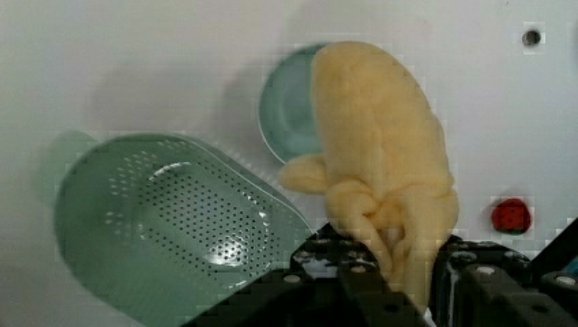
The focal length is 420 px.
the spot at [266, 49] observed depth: 44.0 cm
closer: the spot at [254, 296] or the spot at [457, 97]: the spot at [254, 296]
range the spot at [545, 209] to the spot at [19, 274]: 55.1 cm
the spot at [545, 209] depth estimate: 44.4 cm
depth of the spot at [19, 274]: 43.2 cm
